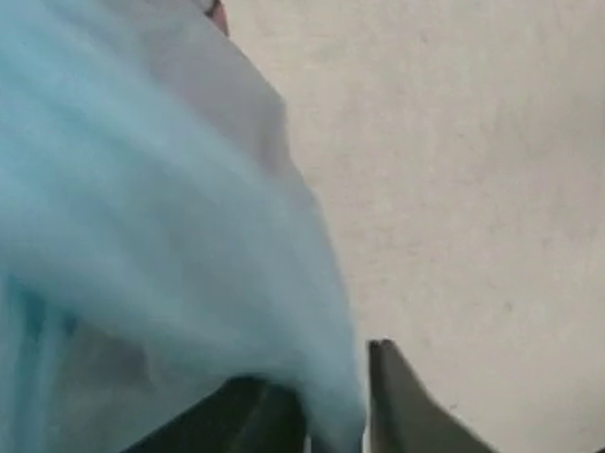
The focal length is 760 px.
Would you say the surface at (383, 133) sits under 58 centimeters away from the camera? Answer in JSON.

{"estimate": true}

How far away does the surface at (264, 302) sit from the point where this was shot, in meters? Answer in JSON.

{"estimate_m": 0.135}

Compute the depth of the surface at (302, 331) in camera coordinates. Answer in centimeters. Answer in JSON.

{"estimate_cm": 13.4}

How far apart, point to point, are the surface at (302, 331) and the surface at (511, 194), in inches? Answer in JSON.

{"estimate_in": 9.8}

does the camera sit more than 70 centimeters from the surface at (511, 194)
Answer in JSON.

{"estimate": false}

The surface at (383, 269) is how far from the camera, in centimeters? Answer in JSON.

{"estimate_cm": 31.7}

